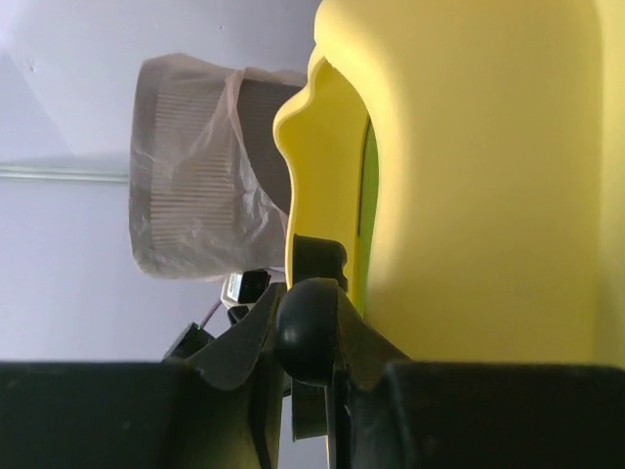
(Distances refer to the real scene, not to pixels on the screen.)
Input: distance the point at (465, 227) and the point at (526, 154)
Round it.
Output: 0.03 m
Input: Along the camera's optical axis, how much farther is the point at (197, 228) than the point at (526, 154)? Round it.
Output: Looks like 0.31 m.
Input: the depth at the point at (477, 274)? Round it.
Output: Roughly 0.12 m from the viewpoint.
